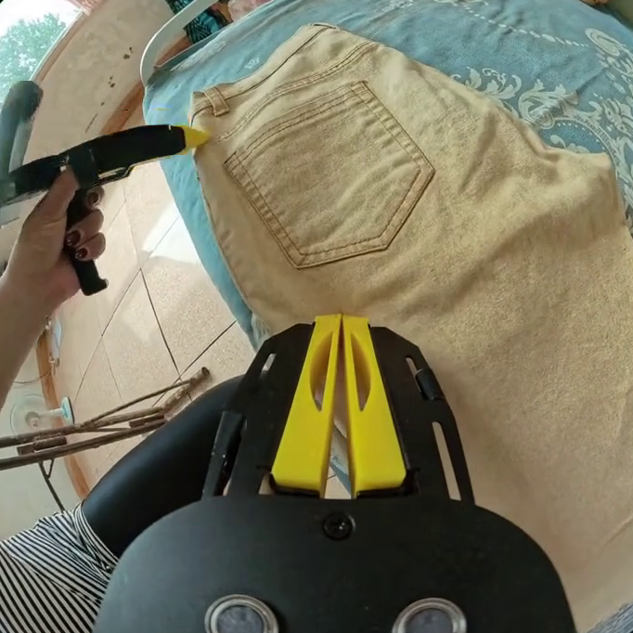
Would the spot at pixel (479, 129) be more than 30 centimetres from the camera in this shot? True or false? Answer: false
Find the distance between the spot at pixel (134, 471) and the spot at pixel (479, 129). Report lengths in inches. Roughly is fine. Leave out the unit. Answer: 16
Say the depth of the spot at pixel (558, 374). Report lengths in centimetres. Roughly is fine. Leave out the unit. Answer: 12
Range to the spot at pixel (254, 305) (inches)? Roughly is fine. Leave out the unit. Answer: 7
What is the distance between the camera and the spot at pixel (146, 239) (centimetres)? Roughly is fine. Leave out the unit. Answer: 109
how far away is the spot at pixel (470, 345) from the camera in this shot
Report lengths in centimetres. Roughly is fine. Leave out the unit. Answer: 14
